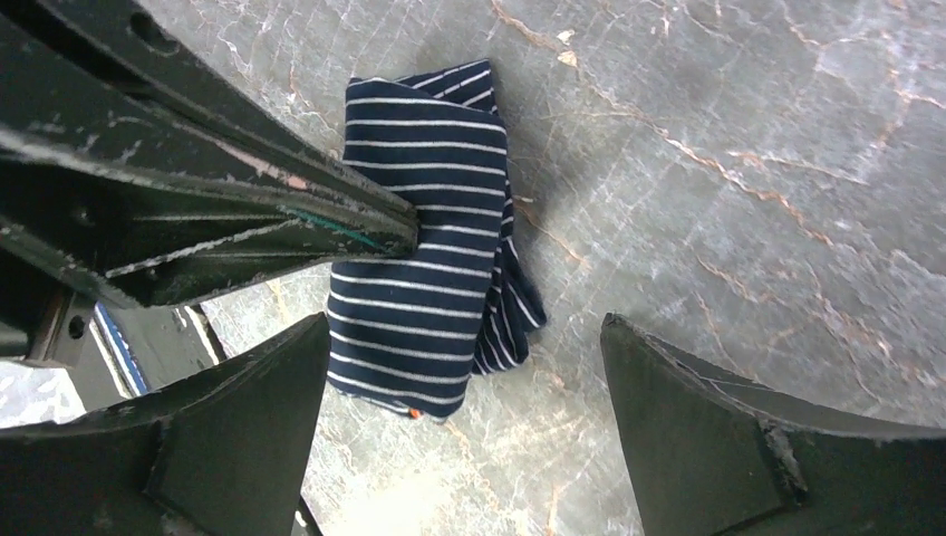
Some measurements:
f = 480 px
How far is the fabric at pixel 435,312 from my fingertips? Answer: 1.0 centimetres
